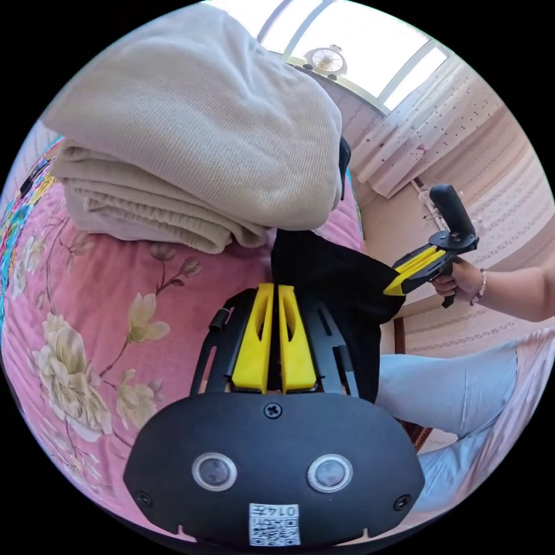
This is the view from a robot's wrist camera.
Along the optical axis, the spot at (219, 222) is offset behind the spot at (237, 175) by 4.7 cm.
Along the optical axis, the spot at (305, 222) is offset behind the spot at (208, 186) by 5.8 cm.
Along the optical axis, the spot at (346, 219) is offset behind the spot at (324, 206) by 24.2 cm.
